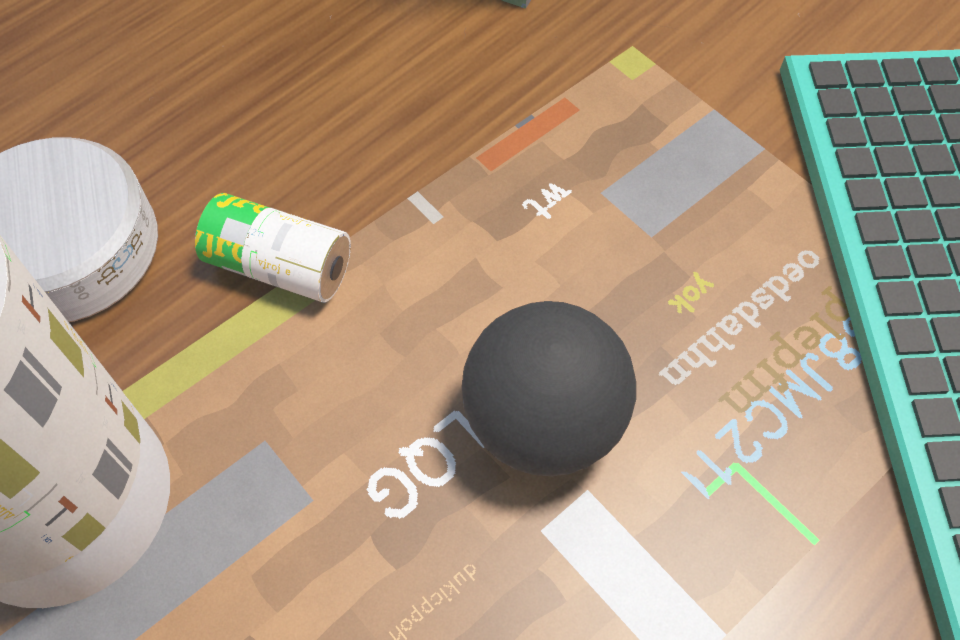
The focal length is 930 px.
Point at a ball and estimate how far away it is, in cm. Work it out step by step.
Position in the image: (549, 388)
Edges: (487, 326), (610, 450)
Size in the image = √((610 - 487)² + (450 - 326)²) = 175 px
Physical size ≈ 6.6 cm
Distance = focal length × physical size / size in the image = 930 × 6.6 / 175 = 35.1 cm
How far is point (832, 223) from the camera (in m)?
0.44
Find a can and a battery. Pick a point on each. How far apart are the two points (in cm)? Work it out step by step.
Can: at (76, 222), depth ≈ 40.6 cm
Battery: at (273, 246), depth ≈ 40.5 cm
Gap in the image plane ≈ 8.7 cm
Depth gap = 40.6 - 40.5 = 0.1 cm
Straight-line distance = √(gap in the image plane² + depth gap²) = √(8.7² + 0.1²) = 8.7 cm
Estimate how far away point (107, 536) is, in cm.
33.9
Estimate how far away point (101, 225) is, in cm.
40.6
